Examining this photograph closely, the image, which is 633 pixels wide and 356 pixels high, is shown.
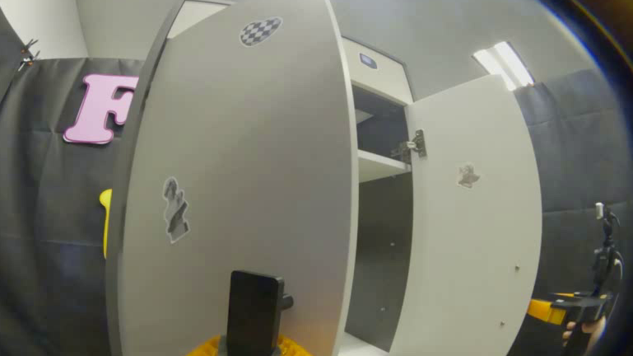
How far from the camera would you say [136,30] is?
1.00 m

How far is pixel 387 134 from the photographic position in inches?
13.05

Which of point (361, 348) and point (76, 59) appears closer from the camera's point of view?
point (361, 348)

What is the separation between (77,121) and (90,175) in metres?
0.17

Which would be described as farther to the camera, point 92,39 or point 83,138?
point 92,39

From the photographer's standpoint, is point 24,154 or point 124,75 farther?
point 124,75

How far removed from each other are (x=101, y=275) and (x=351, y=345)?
486 mm

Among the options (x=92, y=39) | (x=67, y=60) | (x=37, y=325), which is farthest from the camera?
(x=92, y=39)

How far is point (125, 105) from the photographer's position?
50.4cm

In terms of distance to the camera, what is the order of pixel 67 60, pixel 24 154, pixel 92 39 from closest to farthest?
pixel 24 154 → pixel 67 60 → pixel 92 39

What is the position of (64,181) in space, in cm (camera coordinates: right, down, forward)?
(-51.3, -1.3, 36.2)

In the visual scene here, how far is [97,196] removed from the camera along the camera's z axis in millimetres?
406

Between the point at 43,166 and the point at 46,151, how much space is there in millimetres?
42

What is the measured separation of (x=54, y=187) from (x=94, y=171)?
10.2 centimetres

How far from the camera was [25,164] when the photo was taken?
0.30 m

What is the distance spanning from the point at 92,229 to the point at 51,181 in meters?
0.16

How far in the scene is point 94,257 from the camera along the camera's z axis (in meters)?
0.36

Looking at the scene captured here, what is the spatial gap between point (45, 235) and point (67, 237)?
53mm

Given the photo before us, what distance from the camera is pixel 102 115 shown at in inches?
18.03

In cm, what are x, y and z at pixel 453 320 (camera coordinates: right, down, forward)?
(15.6, 15.2, 20.8)

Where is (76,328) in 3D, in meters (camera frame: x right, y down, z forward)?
(-0.465, 0.343, 0.277)

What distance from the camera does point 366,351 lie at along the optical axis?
10.17 inches

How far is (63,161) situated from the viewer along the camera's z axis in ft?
1.21
